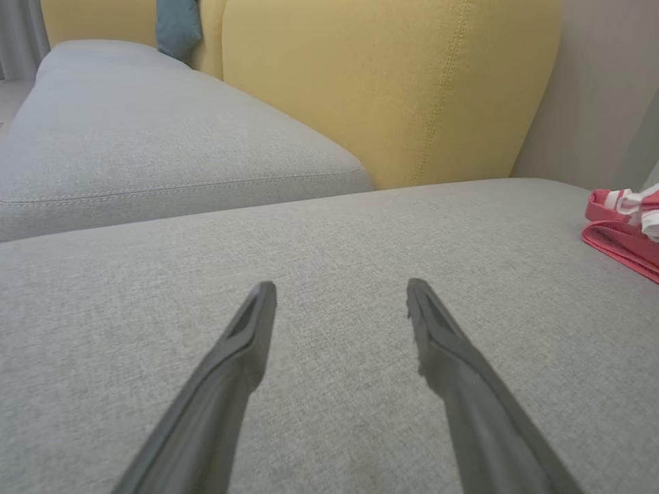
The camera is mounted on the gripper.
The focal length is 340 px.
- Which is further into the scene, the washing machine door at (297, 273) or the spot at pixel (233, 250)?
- I'd need a view that shows the washing machine door, and this one doesn't.
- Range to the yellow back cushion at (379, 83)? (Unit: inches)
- Estimated at 24.0 inches.
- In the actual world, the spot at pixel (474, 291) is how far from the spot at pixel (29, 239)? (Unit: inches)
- Close to 12.5 inches.
